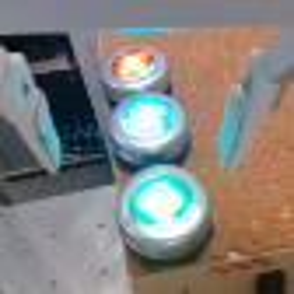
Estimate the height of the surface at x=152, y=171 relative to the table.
37 mm
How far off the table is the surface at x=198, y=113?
0 mm
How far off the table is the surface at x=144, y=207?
38 mm
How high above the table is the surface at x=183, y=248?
23 mm
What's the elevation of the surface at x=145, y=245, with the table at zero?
28 mm
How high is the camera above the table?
260 mm
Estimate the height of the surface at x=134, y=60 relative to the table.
40 mm
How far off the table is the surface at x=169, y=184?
37 mm
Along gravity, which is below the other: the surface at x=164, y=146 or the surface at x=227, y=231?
the surface at x=227, y=231
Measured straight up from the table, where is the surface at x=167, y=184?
37 mm
